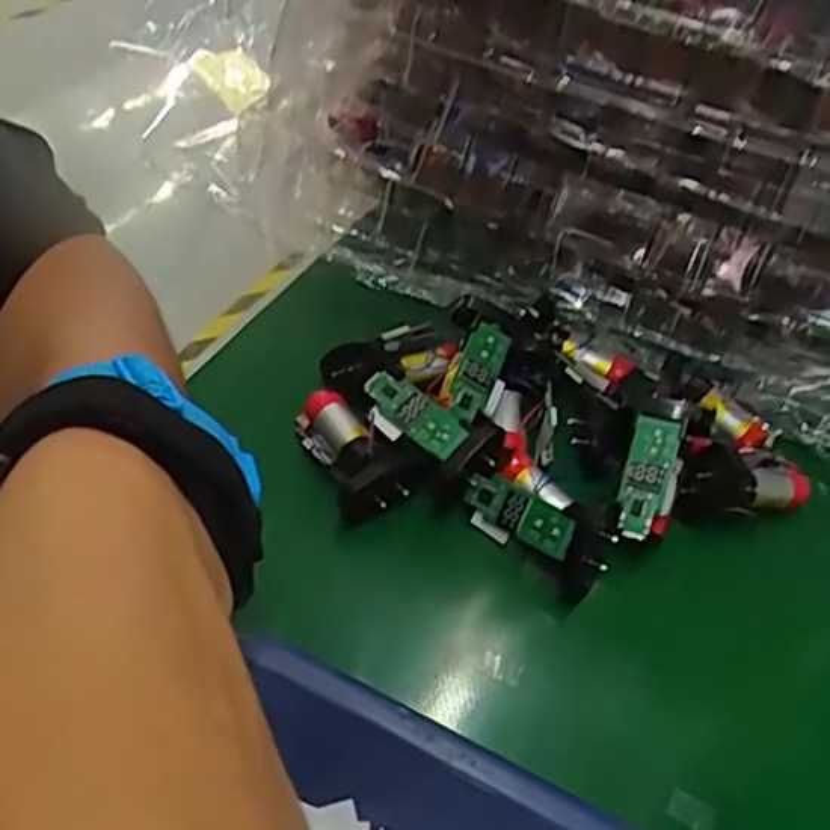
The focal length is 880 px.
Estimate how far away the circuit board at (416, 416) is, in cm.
31.3
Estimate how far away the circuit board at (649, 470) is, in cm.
30.0
